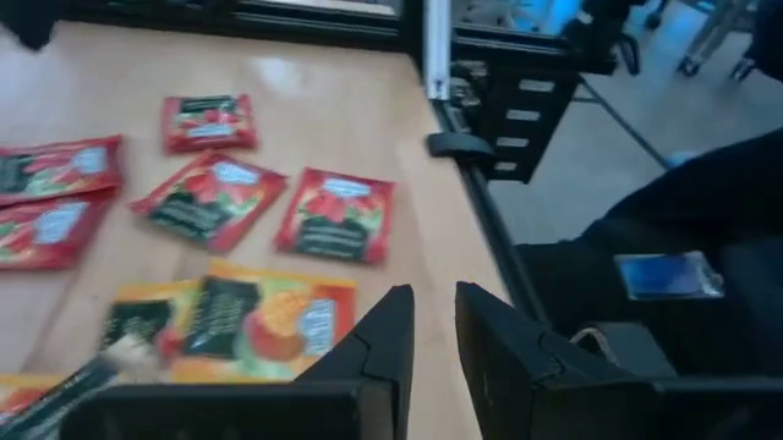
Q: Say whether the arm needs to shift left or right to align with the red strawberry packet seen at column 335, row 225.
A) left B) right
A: A)
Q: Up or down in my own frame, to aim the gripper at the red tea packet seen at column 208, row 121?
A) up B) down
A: A)
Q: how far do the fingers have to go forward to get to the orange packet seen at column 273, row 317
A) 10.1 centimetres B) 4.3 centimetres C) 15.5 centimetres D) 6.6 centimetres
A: D)
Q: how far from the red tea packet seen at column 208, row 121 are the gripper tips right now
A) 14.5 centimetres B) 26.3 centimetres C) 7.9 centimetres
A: B)
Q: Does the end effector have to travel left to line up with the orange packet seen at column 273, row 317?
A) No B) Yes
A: B)
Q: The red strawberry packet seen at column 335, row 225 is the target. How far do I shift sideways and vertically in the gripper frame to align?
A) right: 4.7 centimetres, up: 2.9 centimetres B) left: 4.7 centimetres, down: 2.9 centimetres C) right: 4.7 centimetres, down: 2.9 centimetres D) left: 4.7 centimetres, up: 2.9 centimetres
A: B)
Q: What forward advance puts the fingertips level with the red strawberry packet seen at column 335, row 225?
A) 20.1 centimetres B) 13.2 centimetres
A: B)
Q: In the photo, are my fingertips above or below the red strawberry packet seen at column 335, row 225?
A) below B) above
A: A)
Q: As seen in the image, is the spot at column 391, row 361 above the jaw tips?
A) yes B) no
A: B)
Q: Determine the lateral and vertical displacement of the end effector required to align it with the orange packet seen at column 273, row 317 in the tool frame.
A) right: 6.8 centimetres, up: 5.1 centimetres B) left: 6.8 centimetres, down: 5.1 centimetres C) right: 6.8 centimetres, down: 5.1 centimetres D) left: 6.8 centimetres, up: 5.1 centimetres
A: B)
